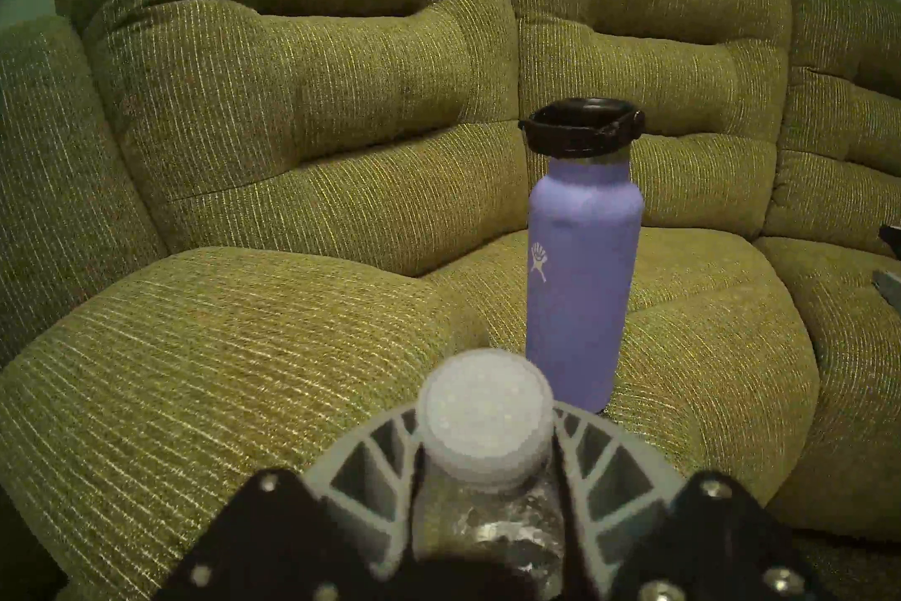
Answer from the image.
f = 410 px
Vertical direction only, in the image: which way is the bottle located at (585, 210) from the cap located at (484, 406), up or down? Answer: up
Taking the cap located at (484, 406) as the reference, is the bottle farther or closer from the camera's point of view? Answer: farther
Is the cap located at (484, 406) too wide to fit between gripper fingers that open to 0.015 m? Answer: yes
